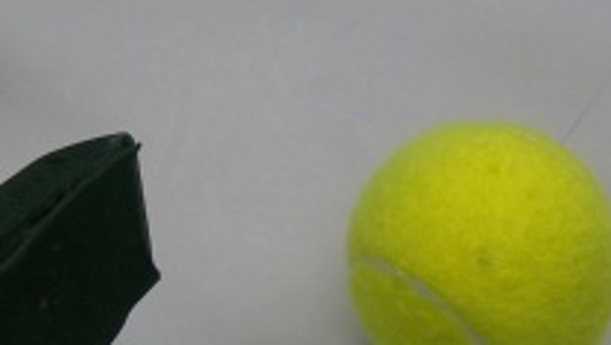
Q: Depth estimate for point (200, 135), please. Tell me briefly.
A: 248 mm or so.
Q: Say the depth of point (583, 293). Tell me briefly.
A: Roughly 126 mm.
Q: Quick one: point (565, 173) or point (477, 77), which is farther out from the camera? Tell me briefly.
A: I think point (477, 77).
Q: Let me know the depth of point (574, 138). Tell me briefly.
A: The depth is 238 mm.
Q: Work out how far point (565, 42) is from the camera's viewpoint. Tell me briefly.
A: 290 mm, roughly.
Q: How far from the camera would you say point (13, 106) is? Tell me briefly.
A: Its depth is about 265 mm.
Q: How far is point (583, 293) located from point (200, 135)? Tell me briefly.
A: About 160 mm apart.
